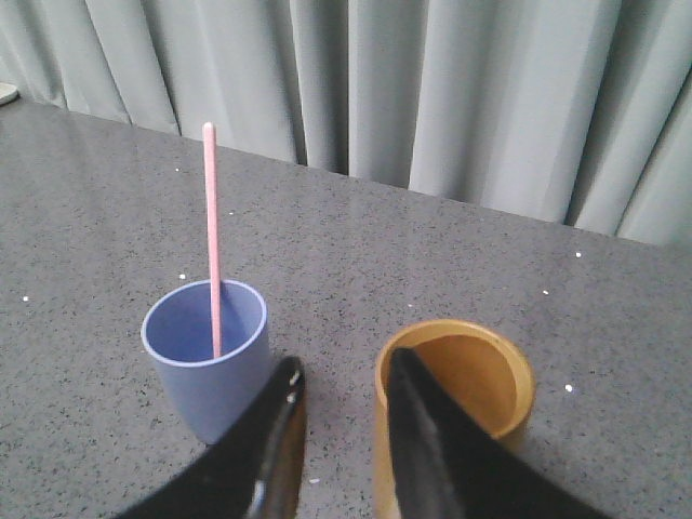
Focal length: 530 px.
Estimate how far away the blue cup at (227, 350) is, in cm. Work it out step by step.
Physical size ~ 6.9 cm
Edges: (162, 381), (267, 332)
Size in the image = sqrt((267 - 162)**2 + (381 - 332)**2) = 116 px
Depth = focal length * physical size / size in the image = 530 * 6.9 / 116 = 31.5 cm
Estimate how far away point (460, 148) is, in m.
0.63
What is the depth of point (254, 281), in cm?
53.1
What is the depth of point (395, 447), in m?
0.10
